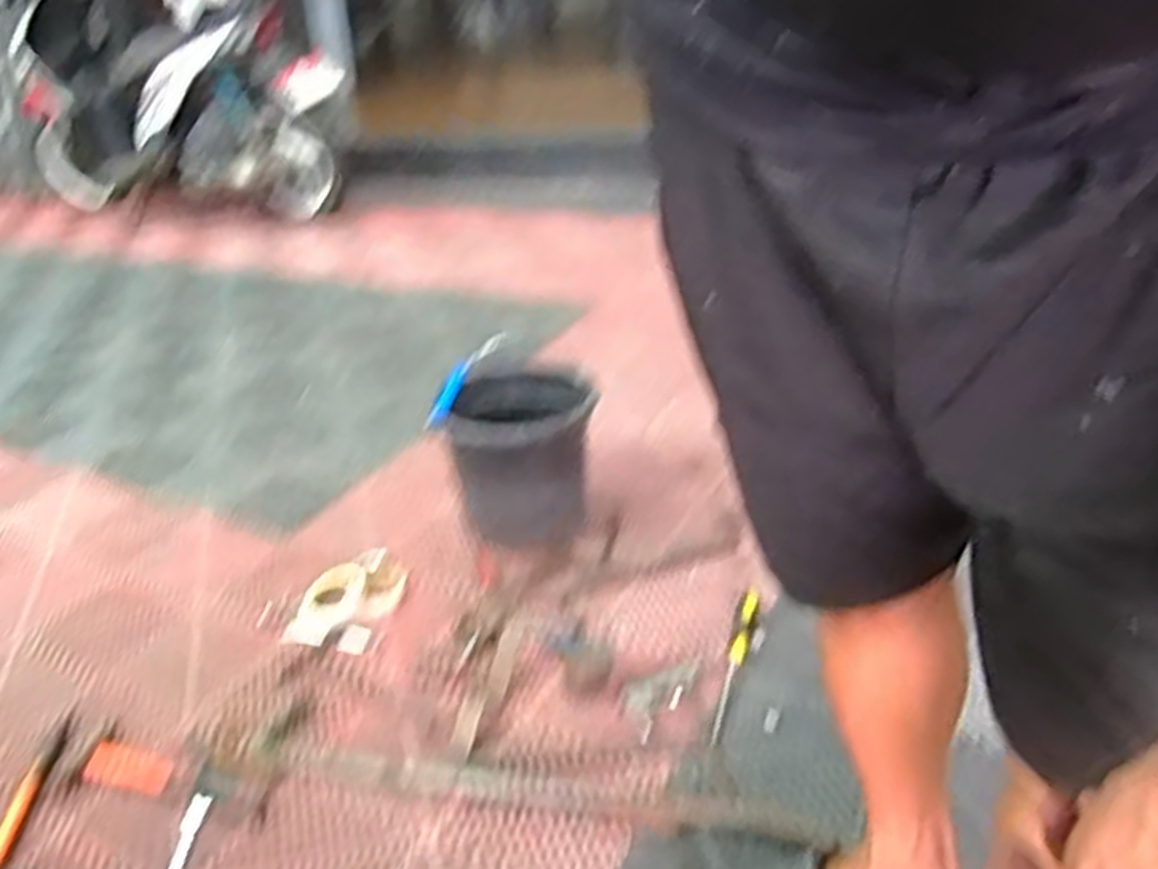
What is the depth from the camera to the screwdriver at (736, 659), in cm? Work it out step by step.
Edge pixels: (757, 589), (715, 747)
True size across the line of sight ≈ 20.8 cm
Apparent size = √((757 − 715)² + (747 − 589)²) = 163 px
Focal length ≈ 980 px
Distance from the camera = focal length × true size / apparent size = 980 × 20.8 / 163 = 125.1 cm
